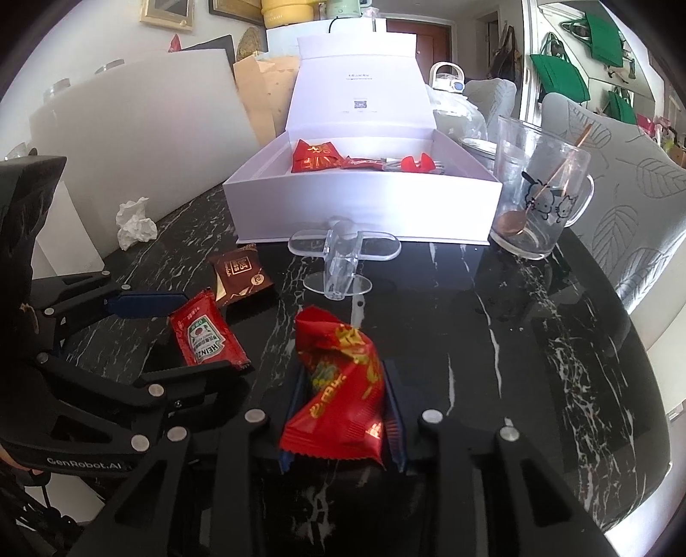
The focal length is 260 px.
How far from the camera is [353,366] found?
91 mm

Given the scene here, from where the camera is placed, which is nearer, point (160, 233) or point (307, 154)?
point (160, 233)

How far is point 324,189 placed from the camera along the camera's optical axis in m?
0.18

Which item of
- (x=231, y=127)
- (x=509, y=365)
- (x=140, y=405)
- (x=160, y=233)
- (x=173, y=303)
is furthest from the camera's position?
(x=231, y=127)

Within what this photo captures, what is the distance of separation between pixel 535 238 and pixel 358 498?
0.712 ft

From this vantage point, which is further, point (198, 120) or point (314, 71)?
point (314, 71)

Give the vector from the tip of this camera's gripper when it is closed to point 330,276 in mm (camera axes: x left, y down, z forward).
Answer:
(8, -49, 35)

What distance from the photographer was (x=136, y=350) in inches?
5.73

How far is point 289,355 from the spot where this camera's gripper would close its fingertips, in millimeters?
33

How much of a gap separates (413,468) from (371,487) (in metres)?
0.04

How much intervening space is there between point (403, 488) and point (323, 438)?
51 mm

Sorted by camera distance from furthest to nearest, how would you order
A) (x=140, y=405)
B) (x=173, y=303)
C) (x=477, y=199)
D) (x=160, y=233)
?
(x=160, y=233)
(x=477, y=199)
(x=173, y=303)
(x=140, y=405)

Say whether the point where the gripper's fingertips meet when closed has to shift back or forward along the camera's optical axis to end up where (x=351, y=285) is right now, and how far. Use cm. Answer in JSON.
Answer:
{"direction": "forward", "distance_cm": 4.7}

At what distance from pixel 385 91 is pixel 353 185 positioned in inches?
11.71

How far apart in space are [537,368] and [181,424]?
206 mm

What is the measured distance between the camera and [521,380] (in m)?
0.12

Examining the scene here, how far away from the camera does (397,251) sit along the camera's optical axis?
176mm

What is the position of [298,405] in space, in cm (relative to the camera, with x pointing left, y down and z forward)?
(1.6, 4.0, 8.9)

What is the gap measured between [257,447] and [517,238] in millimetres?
227

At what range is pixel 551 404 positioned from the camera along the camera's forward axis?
0.10 metres

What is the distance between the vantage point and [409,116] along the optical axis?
12.43 inches

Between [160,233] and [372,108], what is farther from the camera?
[372,108]

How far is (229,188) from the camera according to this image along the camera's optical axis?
0.601 feet

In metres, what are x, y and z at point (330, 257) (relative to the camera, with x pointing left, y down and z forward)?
(0.007, -0.025, 0.168)

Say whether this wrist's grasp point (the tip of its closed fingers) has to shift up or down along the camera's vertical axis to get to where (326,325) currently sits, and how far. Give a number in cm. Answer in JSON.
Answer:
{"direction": "up", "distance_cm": 2.5}

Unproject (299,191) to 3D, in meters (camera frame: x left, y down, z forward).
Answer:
(0.031, -0.078, 0.184)

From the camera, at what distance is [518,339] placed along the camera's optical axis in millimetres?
137
